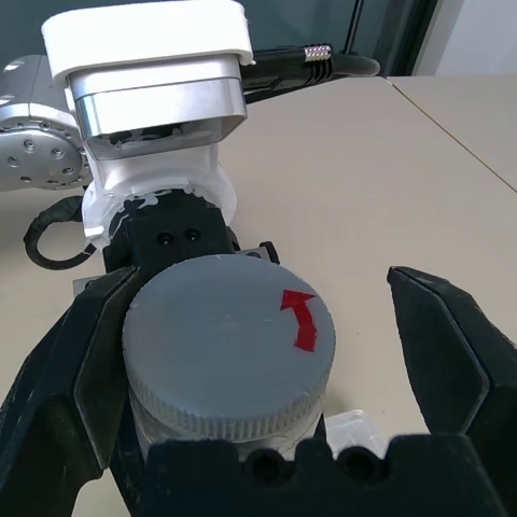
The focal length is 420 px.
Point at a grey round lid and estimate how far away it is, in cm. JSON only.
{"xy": [228, 338], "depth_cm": 9.7}
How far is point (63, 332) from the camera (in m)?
0.09
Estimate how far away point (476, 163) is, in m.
0.55
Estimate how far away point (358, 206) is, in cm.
46.3
